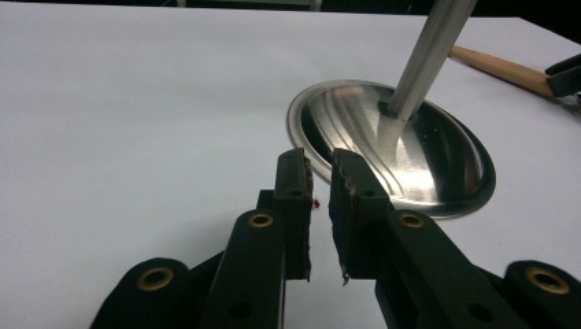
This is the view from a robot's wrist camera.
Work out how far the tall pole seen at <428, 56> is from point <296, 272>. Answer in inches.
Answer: roughly 5.9 inches
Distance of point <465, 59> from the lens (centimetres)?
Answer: The depth is 34.6 centimetres.
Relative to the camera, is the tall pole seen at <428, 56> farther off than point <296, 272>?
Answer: yes
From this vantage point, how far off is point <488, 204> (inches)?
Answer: Estimated at 7.1 inches.
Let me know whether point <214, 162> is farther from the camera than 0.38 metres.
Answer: no
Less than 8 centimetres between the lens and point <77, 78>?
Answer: no
